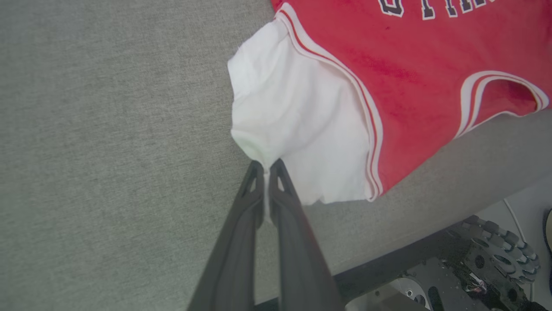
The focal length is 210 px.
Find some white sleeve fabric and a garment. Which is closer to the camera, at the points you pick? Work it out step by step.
White sleeve fabric: pixel (298, 115), depth ≈ 13.4 cm
Garment: pixel (443, 63), depth ≈ 18.2 cm
Depths: 13.4 < 18.2
Closer: white sleeve fabric
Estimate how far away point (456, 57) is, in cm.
18.5
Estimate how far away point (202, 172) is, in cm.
14.8
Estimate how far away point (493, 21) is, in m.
0.198
